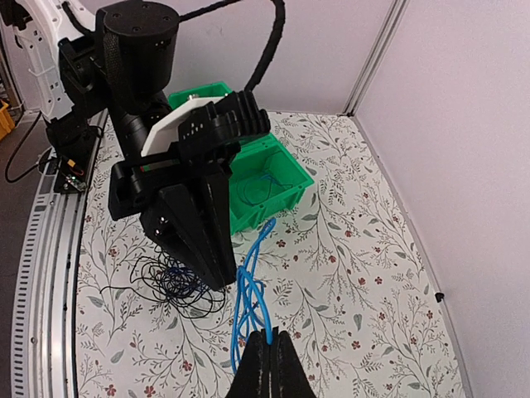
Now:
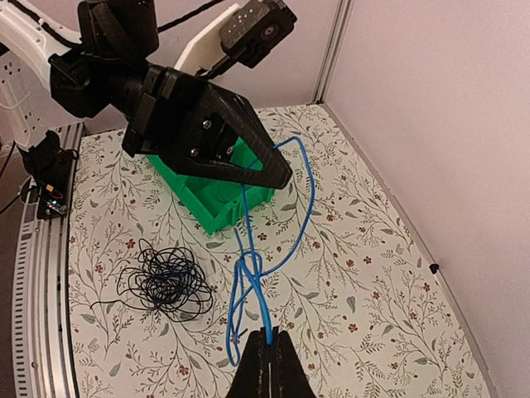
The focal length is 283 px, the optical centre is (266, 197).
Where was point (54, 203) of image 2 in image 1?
[73, 179]
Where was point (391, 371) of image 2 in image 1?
[385, 392]
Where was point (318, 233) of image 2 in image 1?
[335, 247]
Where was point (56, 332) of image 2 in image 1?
[60, 311]
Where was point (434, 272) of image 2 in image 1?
[438, 301]
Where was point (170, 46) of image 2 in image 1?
[212, 36]
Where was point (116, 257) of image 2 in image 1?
[131, 243]
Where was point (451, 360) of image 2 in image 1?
[442, 388]
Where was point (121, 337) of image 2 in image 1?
[127, 324]
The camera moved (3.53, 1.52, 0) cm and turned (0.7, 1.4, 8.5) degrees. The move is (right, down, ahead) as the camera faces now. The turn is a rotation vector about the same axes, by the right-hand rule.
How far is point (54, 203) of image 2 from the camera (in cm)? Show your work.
In image 1: (73, 179)
Lens distortion: too large to triangulate
Estimated depth ≈ 47.9 cm
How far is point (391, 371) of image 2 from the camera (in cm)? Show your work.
In image 1: (385, 392)
Lens distortion: too large to triangulate
Estimated depth ≈ 39.0 cm
